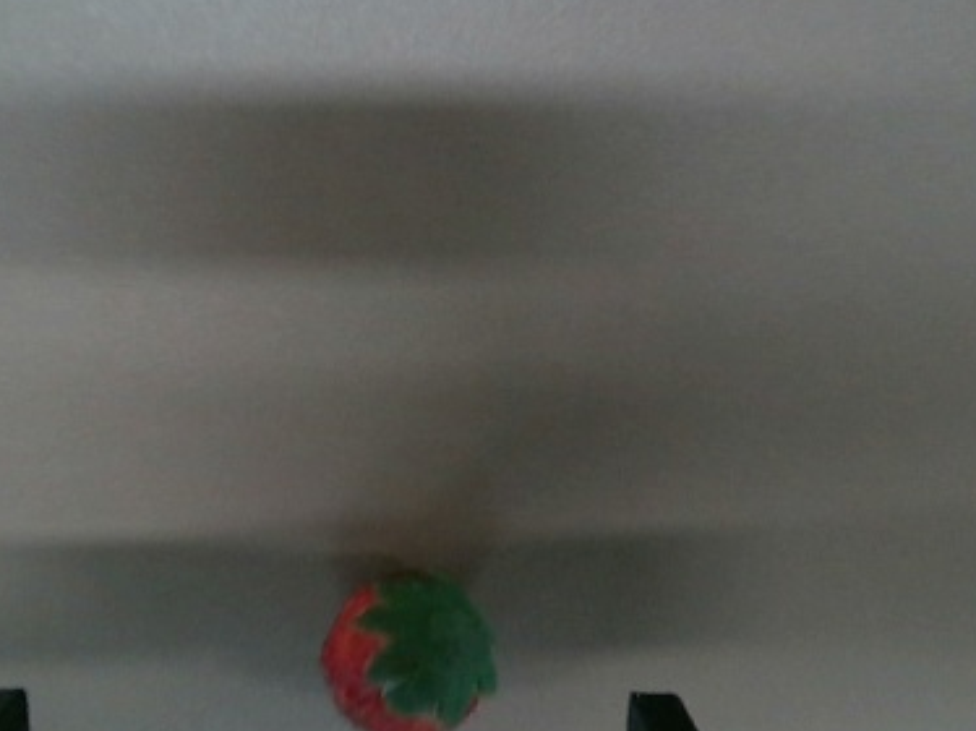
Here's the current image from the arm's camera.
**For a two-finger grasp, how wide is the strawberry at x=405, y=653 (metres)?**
It's about 0.03 m across.

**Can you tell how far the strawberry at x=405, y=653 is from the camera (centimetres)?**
Somewhere near 18 cm.

